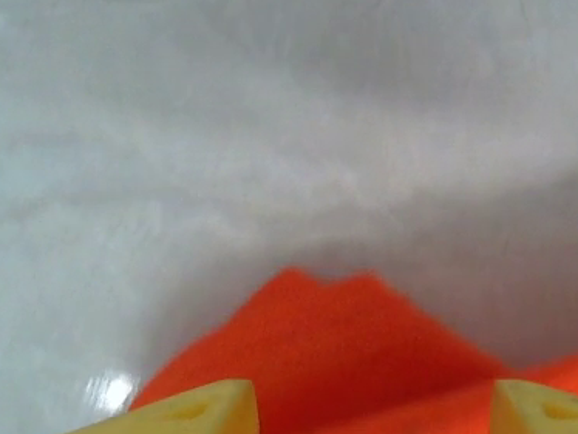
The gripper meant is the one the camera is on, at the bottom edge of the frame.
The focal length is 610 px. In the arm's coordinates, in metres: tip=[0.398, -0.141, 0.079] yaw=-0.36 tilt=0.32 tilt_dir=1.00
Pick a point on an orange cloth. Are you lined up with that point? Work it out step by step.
Orange cloth: pixel (350, 339)
Where the gripper would land: (358, 300)
Error right in the image ≈ -0.002 m
Error up in the image ≈ -0.008 m
Image right, in the arm's axes = (cos(yaw), sin(yaw)) = (cos(-0.36), sin(-0.36)) = (0.936, -0.352)
Image up, in the arm's axes = (-sin(yaw), cos(yaw)) = (0.352, 0.936)
Move = error right · image right + error up · image up = -0.002 · (0.936, -0.352) + (-0.008) · (0.352, 0.936) = (-0.005, -0.007) m
Goal = tip + move = (0.398, -0.141) + (-0.005, -0.007) = (0.393, -0.148) m
Length of the move = √((-0.005)² + (-0.007)²) = 0.009 m
Lined up (within 0.02 m)? 0.009 < 0.02, so yes
